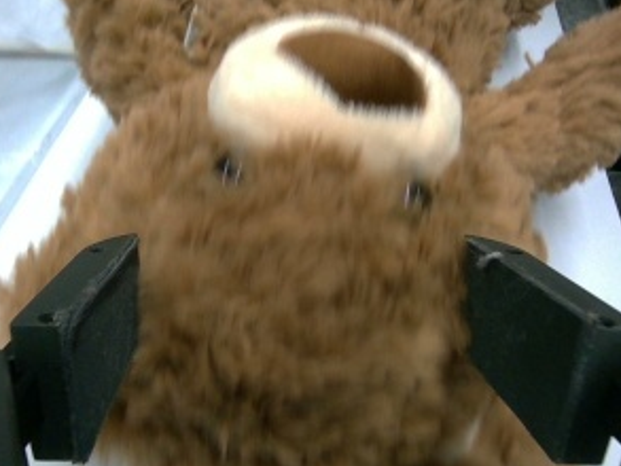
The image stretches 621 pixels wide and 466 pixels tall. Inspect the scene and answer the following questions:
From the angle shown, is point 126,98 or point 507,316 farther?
point 126,98

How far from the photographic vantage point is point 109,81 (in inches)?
6.95

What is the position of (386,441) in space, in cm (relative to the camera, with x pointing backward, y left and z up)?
(-8.9, -1.4, -4.0)

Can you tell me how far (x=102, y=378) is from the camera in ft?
0.230

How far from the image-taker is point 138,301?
0.087 m

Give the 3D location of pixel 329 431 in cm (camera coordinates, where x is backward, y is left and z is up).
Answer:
(-8.7, -0.3, -3.7)

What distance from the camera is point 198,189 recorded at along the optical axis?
97 mm

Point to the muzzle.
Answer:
(338, 90)

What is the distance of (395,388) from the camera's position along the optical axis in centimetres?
8.9

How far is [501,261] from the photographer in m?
0.089

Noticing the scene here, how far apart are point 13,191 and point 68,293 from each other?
0.219 metres

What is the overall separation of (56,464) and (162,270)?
0.122m

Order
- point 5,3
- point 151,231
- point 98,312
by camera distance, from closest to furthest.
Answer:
point 98,312, point 151,231, point 5,3

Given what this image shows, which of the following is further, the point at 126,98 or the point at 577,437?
the point at 126,98

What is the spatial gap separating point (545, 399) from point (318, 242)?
0.147 ft

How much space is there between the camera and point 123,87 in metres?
0.177

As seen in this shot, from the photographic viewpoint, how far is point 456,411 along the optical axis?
95mm

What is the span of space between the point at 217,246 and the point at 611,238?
19.7cm
